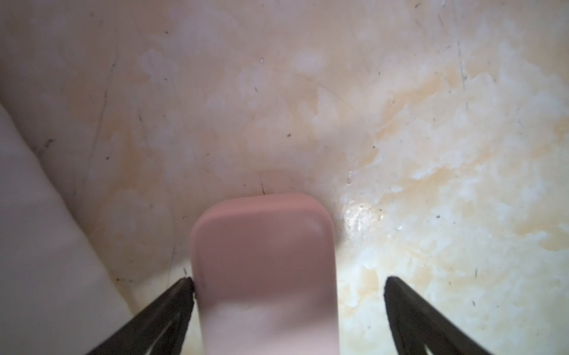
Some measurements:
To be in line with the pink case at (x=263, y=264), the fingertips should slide 0.011 m to the left.
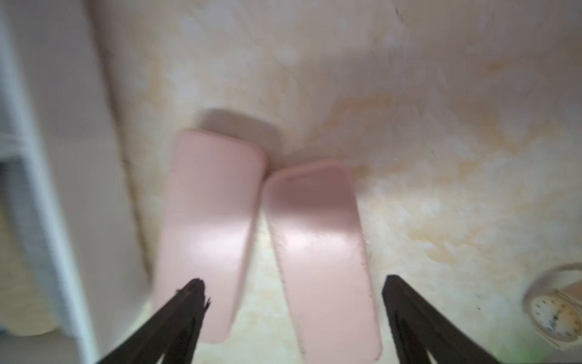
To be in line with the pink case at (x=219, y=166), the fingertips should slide 0.055 m to the left.
